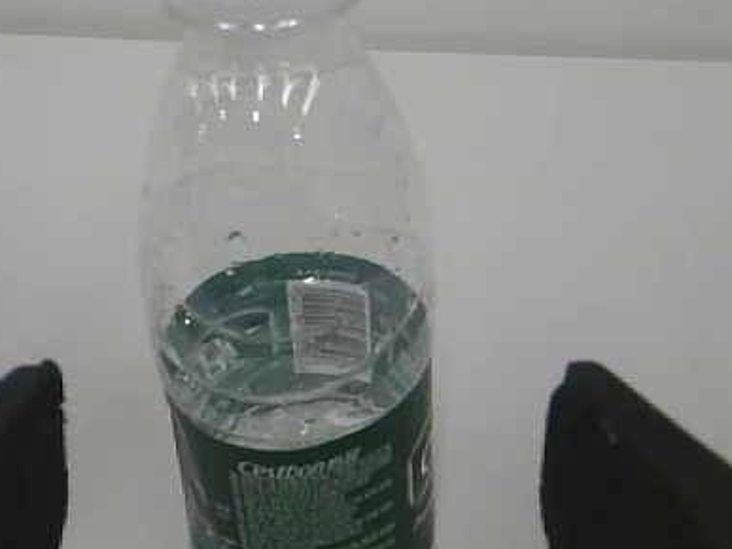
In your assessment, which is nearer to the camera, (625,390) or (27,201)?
(625,390)

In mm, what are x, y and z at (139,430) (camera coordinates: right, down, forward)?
(-70, 48, 286)

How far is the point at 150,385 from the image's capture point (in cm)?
30.1

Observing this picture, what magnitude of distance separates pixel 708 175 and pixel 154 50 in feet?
0.93

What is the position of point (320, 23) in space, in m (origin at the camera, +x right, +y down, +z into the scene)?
(-0.024, -0.136, 0.494)

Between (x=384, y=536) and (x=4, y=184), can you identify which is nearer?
(x=384, y=536)

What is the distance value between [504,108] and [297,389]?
11.08 inches

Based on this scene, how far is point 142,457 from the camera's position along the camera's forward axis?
27.9 centimetres

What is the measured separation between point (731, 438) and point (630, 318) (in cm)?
5.4

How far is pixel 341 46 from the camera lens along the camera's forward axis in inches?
19.42

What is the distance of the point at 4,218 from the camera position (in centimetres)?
37.3

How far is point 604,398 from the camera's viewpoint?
4.22 inches

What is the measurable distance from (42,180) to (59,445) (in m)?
0.30

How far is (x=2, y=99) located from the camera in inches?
17.72

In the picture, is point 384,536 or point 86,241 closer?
point 384,536

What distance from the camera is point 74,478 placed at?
10.78 inches

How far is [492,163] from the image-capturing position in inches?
15.61
